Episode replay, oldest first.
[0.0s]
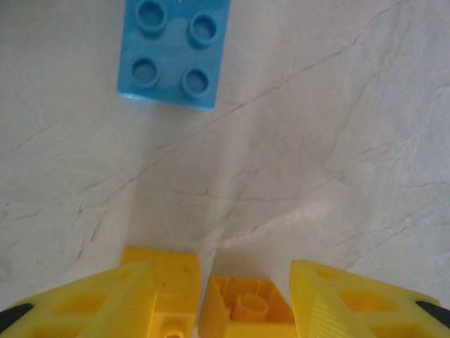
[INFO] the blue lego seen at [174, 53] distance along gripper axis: 2.5 centimetres
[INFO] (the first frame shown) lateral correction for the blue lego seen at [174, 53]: 1.5 centimetres to the left
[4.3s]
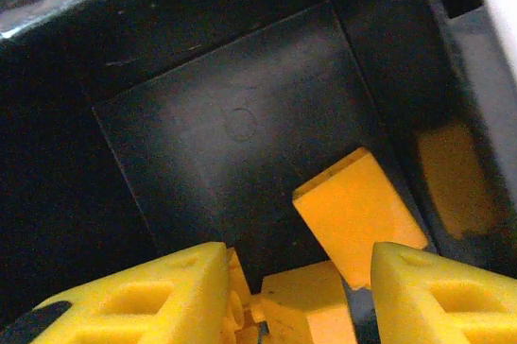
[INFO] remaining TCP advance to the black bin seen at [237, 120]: 5.6 centimetres
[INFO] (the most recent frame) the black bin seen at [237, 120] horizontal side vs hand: Left
